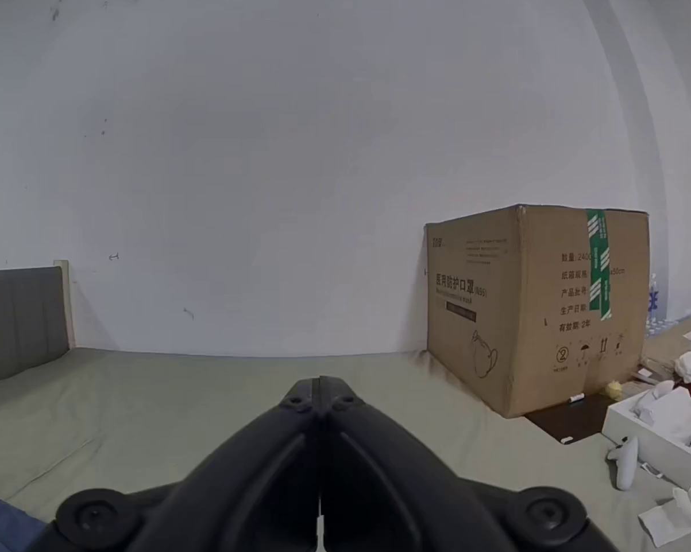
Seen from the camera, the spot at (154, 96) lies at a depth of 106 cm.
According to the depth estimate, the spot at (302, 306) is 120 cm from the camera.
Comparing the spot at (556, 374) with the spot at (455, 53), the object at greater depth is the spot at (455, 53).
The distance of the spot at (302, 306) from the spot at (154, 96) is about 107 cm.
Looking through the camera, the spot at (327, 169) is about 117 cm away.
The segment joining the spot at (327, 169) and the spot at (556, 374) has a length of 100 cm.
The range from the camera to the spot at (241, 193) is 114 cm.
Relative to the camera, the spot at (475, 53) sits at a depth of 121 cm.
